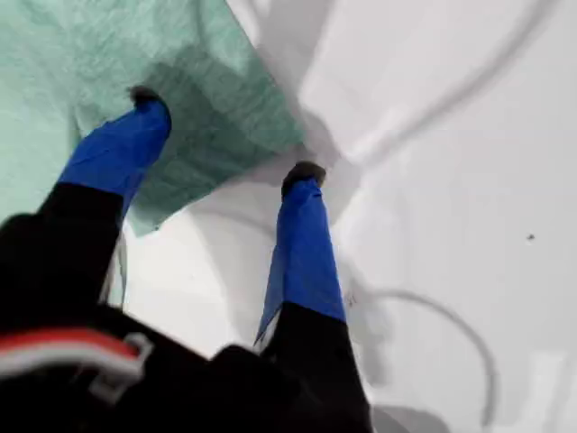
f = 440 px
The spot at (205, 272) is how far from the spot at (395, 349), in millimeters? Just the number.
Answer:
113
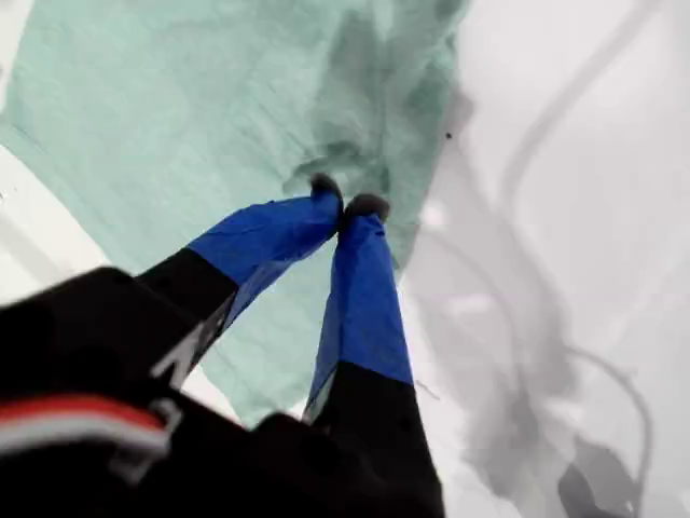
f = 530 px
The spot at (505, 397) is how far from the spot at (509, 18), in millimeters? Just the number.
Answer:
209
